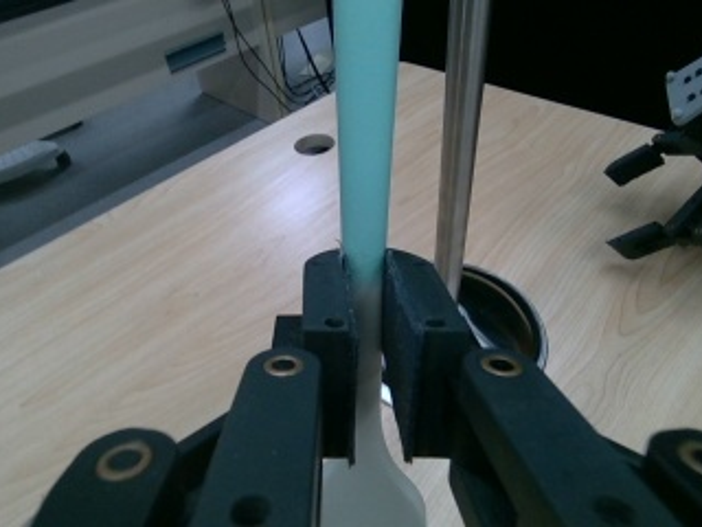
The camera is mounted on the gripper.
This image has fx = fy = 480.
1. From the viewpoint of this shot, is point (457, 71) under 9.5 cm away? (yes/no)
no
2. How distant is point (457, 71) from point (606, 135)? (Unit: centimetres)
38.9 cm
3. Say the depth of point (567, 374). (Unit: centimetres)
33.5 cm
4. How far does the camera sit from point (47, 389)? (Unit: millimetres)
347 mm
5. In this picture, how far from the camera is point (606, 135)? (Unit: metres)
0.543 m
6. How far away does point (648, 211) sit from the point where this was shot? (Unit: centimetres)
44.9 cm
